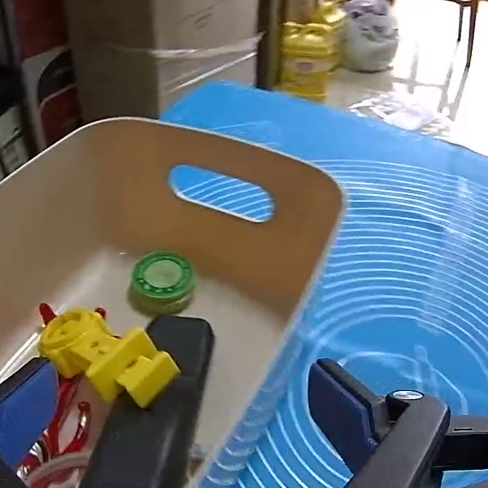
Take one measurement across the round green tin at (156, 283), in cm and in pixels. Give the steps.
Real size ≈ 4.8 cm
Opposite edges: (131, 278), (194, 291)
Size in the image = sqrt((194 - 131)^2 + (291 - 278)^2) = 64 px
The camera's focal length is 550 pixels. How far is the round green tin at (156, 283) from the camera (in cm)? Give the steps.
Distance = focal length * real size / size in the image = 550 * 4.8 / 64 = 41.2 cm
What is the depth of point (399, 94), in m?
1.64
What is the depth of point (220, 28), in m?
1.14
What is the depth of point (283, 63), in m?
1.49
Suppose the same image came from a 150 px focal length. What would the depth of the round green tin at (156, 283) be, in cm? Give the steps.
Distance = focal length * real size / size in the image = 150 * 4.8 / 64 = 11.2 cm
